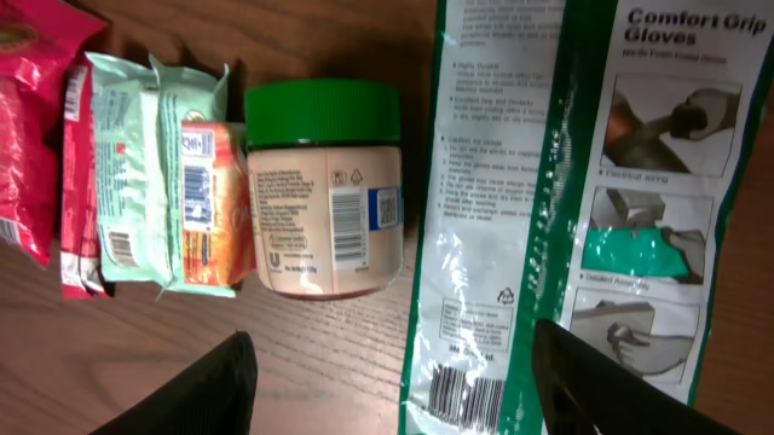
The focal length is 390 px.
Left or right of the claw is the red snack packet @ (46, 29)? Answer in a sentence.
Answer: That's left.
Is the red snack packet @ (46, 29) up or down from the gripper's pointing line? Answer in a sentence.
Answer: Move up.
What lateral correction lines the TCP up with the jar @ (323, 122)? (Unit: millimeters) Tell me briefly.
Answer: About 22 mm to the left, I think.
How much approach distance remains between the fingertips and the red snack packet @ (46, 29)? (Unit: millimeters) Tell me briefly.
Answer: 165 mm along the approach axis.
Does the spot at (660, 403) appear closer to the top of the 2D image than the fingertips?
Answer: No.
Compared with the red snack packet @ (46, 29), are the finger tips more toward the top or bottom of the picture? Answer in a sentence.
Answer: The finger tips are closer to the bottom edge than the red snack packet @ (46, 29).
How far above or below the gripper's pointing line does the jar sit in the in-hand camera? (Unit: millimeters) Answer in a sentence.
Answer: The jar is 42 mm up.
